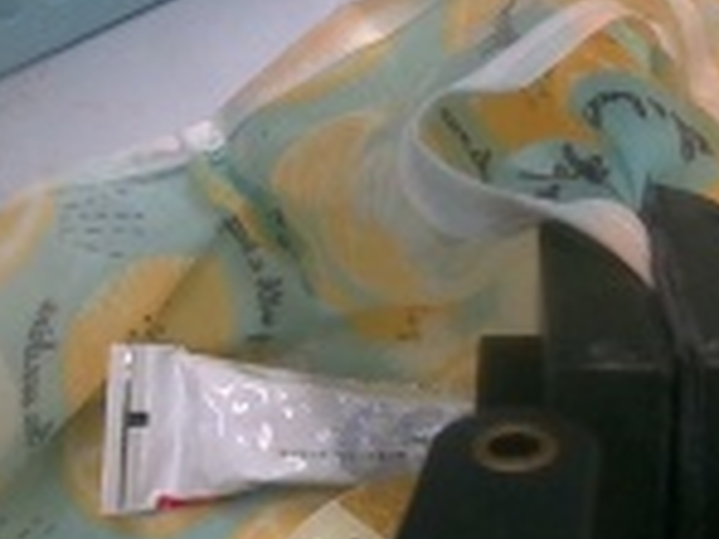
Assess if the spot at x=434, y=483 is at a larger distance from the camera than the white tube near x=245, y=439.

No

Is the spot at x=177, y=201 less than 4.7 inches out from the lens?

No

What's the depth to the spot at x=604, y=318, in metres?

0.088

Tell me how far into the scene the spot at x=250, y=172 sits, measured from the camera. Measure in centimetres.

21.8

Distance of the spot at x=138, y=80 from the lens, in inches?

12.0

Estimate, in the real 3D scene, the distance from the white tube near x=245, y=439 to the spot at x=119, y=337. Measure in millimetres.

34

